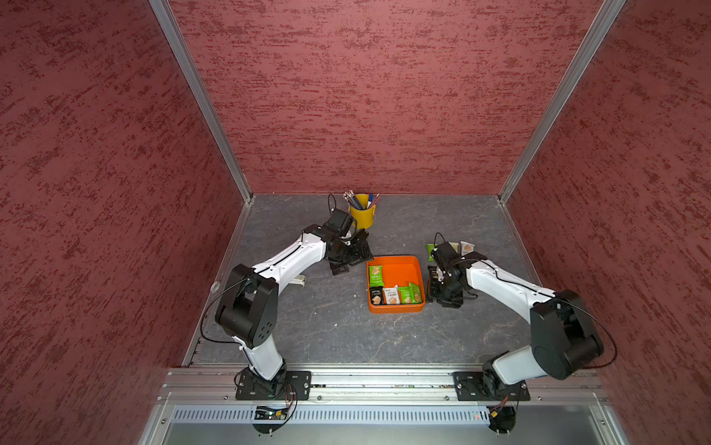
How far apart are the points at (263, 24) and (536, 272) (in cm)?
125.7
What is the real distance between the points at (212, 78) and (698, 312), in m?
1.378
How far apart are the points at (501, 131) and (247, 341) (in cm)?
106.3
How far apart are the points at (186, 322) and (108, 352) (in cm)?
26.6
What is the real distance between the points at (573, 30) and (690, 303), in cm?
75.2
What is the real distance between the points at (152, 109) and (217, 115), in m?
0.273
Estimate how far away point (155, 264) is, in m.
0.723
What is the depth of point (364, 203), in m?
1.070
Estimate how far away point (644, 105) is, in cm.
64.8
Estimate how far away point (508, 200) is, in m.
1.254
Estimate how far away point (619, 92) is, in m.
0.711
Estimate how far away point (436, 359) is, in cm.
80.4
